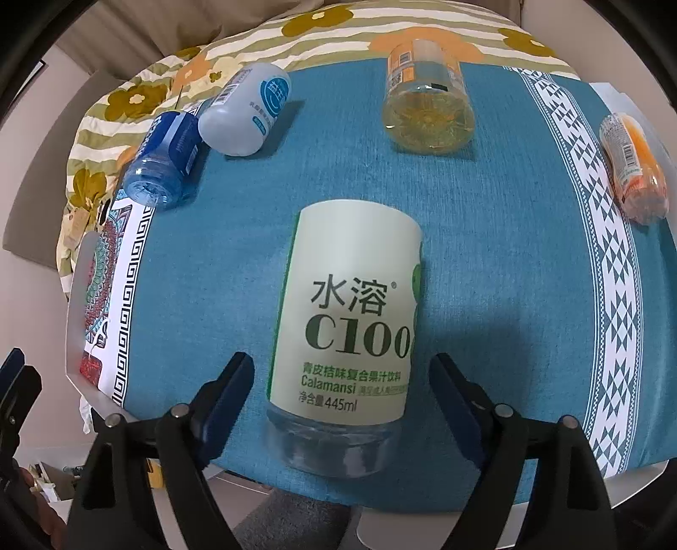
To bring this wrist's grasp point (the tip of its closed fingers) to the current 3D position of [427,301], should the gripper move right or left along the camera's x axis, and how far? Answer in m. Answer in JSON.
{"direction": "right", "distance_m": 0.049}

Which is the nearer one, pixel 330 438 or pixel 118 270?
pixel 330 438

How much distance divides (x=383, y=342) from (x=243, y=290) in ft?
0.383

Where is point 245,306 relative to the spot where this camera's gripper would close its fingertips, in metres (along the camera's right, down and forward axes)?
(-0.064, -0.024, 0.038)

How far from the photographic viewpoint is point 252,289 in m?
0.168

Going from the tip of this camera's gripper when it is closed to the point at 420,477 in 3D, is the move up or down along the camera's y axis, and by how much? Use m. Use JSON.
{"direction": "down", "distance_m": 0.075}

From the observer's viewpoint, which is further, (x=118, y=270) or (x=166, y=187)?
(x=118, y=270)

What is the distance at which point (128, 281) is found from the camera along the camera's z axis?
21.1cm

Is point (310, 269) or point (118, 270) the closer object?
point (310, 269)

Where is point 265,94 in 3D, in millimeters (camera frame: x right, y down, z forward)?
(-58, -151, 156)

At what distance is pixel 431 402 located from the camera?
12.8cm

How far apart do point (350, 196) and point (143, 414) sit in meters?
0.263

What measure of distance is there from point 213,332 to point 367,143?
0.178 m

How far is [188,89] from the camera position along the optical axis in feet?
2.043

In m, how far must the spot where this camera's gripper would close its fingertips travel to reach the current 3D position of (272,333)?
0.052

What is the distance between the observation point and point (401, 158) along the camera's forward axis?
0.530 feet

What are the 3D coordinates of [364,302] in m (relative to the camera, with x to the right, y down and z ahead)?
(0.008, 0.005, 0.087)

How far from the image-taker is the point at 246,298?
16.8 cm

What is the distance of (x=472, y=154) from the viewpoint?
15.0 centimetres

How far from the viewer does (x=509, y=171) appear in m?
0.142

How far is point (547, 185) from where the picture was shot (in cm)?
13.2

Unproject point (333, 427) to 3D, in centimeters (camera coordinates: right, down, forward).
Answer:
(-0.2, 4.7, 8.0)

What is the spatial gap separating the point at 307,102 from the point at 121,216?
0.895 ft

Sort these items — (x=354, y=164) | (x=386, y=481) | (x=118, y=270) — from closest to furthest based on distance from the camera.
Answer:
(x=386, y=481), (x=354, y=164), (x=118, y=270)

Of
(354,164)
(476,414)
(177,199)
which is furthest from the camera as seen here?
(177,199)

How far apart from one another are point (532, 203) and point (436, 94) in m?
0.096

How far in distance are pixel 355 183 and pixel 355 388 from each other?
13.4cm
